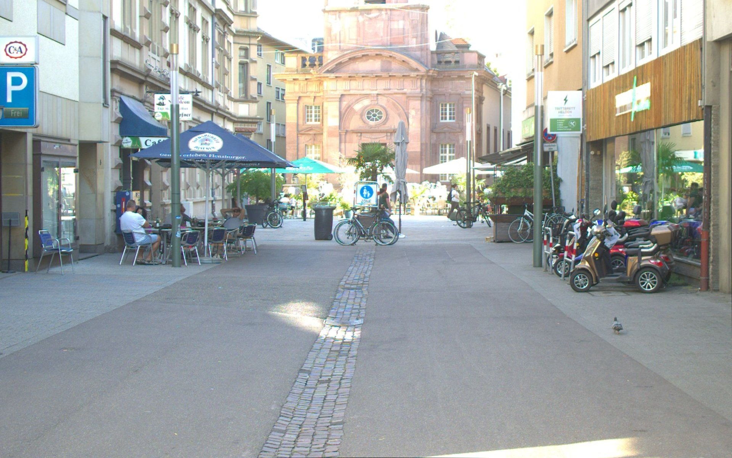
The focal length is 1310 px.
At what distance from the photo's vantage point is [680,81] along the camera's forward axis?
21941 millimetres

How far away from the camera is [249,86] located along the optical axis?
57375 mm

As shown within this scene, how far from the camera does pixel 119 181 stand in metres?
31.2

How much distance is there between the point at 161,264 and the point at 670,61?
10918 millimetres

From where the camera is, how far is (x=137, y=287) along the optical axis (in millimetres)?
20842

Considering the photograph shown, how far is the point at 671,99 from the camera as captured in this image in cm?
2267

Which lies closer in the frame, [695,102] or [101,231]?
[695,102]

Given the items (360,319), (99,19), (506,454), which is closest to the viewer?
(506,454)

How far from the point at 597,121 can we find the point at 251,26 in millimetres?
28814

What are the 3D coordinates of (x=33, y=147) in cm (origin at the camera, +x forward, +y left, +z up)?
(2391, 604, 140)

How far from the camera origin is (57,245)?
77.9 feet

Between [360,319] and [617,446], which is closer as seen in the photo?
[617,446]

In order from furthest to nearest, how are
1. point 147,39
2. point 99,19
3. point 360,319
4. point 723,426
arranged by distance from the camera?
point 147,39 → point 99,19 → point 360,319 → point 723,426

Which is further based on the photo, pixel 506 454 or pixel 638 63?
pixel 638 63

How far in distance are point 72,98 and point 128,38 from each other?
5.94 metres

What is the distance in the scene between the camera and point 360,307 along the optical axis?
18701 millimetres

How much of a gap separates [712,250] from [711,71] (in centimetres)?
268

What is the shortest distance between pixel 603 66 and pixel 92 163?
1215 cm

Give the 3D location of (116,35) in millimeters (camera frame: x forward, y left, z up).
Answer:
(28981, 5477, 4159)

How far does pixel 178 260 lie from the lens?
2743 cm

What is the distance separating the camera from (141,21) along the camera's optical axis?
33.7 meters

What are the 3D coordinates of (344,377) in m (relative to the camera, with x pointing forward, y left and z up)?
(11.53, 0.17, -1.34)

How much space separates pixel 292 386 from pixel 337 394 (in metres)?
0.44
